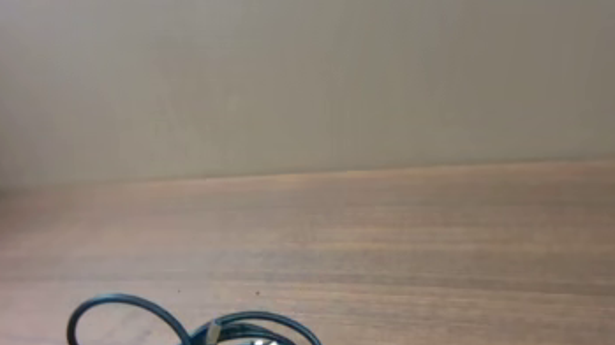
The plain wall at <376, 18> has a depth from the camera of 0.61 meters.
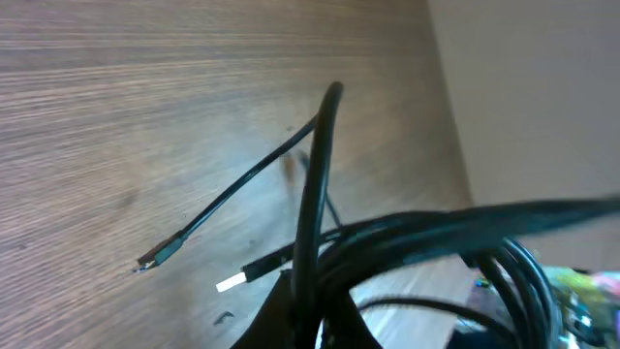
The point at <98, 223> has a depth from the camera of 0.22 meters.
